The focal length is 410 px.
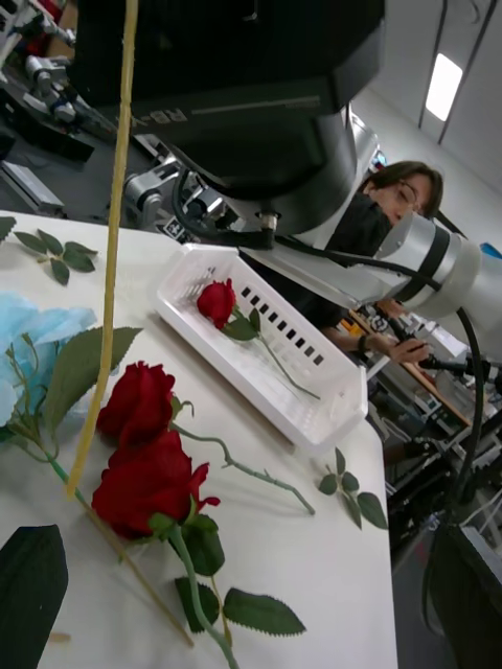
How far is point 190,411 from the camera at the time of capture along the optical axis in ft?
1.66

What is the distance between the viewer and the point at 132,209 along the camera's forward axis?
2124mm

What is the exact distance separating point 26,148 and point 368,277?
11.730ft

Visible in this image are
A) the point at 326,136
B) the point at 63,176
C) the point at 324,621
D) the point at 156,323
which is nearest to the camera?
the point at 326,136

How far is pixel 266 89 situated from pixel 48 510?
0.30m

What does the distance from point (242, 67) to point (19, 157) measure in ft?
11.11

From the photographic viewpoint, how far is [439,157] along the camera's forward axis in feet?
15.89

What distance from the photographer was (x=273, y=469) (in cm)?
53.4

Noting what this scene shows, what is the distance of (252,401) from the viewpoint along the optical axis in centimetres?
59.1

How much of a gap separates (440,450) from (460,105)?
4.45 meters

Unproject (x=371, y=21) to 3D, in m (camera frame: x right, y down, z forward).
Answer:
(0.036, -0.092, 0.119)

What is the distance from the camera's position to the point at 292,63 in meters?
0.13

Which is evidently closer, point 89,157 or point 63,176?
point 63,176

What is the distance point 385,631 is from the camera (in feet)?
1.44

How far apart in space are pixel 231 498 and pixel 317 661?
6.20 inches

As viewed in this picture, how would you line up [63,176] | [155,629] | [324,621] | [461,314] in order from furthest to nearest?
[63,176]
[324,621]
[461,314]
[155,629]

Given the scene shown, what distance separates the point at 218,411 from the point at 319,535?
197 mm

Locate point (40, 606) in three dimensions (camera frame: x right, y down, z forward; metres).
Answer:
(-0.043, 0.057, 0.084)

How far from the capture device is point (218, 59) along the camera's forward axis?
133 millimetres

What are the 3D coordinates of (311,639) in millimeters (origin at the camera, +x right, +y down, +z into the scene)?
(55, 271, 361)

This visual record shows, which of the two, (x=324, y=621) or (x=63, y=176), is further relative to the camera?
(x=63, y=176)

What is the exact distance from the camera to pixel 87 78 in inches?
5.93

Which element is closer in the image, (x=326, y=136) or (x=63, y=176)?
(x=326, y=136)
